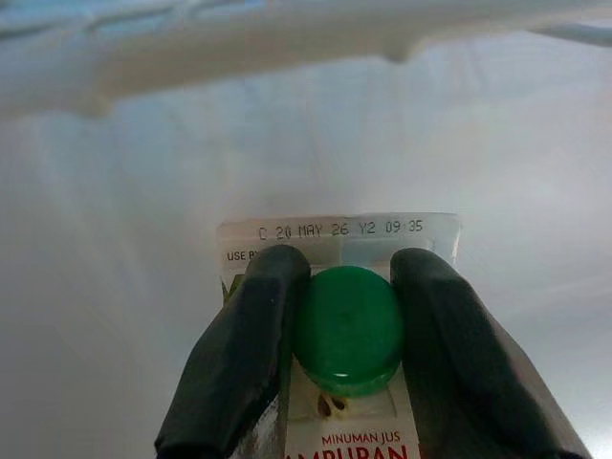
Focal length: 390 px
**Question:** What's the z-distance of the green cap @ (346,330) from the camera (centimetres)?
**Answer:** 8.0

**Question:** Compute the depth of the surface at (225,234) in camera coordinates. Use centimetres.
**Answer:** 10.8

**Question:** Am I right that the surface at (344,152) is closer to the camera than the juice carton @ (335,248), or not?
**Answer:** no

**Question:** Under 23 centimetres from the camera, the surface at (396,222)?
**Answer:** yes

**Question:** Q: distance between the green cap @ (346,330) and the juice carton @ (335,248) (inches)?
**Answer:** 1.2

